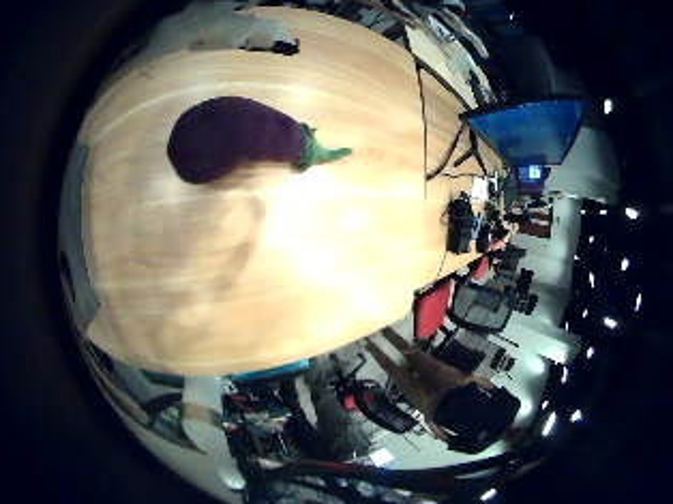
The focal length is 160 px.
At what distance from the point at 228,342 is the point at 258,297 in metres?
0.11

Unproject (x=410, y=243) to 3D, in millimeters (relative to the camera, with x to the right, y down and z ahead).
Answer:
(167, -16, 340)

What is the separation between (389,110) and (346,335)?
473 mm

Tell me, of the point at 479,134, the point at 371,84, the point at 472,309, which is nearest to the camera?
the point at 371,84

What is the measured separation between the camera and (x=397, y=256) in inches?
13.09

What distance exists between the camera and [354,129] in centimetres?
21.4

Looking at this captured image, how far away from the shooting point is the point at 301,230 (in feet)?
0.76

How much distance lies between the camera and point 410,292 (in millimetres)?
394

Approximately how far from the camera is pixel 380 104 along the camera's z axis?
0.701 feet

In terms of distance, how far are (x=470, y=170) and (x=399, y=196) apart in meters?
0.54

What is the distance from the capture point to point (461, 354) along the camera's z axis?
5.156 ft

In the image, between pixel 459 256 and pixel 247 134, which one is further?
pixel 459 256

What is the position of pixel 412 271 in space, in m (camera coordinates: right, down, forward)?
(0.186, 0.052, 0.372)

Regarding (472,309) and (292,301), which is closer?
(292,301)

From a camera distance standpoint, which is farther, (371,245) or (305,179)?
(371,245)

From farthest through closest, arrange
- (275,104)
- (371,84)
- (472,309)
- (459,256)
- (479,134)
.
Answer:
1. (472,309)
2. (459,256)
3. (479,134)
4. (371,84)
5. (275,104)

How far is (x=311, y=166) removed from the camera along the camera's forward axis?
0.671 feet

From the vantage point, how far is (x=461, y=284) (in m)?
0.87

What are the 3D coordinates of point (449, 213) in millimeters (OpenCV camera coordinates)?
(389, -124, 464)

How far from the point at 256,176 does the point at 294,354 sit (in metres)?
0.32

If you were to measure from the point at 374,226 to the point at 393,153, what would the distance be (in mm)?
148

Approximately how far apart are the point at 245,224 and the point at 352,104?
0.26 m

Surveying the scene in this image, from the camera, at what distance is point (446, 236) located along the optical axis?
19.44 inches
